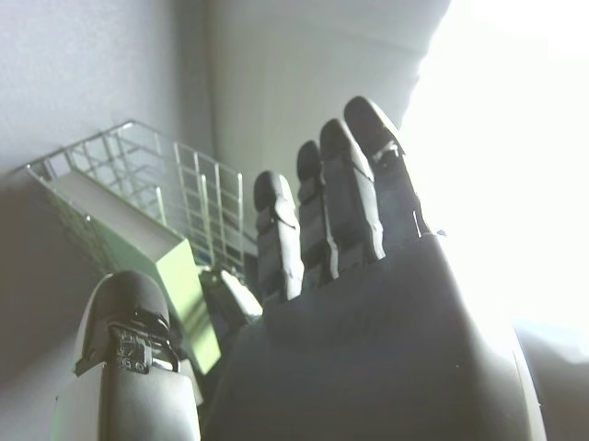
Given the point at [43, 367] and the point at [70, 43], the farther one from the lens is the point at [43, 367].
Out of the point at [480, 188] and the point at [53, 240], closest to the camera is the point at [53, 240].
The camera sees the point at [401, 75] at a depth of 337 millimetres.
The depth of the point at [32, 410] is 357 millimetres.
